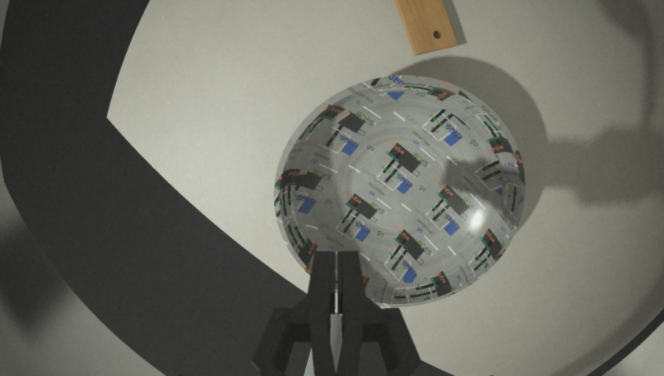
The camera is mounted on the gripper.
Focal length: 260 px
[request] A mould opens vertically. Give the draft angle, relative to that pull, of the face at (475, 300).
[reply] 90°
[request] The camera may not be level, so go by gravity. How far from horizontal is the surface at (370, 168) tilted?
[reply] 0°
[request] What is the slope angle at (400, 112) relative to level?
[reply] 32°
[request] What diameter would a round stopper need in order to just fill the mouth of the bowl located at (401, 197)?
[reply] 6.6 inches
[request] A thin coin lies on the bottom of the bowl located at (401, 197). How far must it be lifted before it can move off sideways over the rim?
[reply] 1.7 inches
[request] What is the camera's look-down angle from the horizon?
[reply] 65°
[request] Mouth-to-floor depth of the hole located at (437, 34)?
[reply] 0.3 inches
